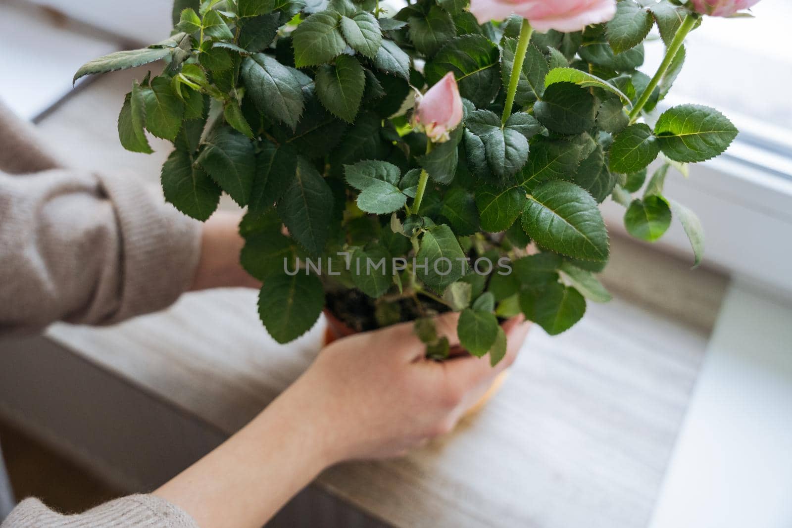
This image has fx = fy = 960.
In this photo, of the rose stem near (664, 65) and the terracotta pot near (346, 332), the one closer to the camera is the rose stem.
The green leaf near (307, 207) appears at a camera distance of 0.481 metres.
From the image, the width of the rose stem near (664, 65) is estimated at 0.004 metres.
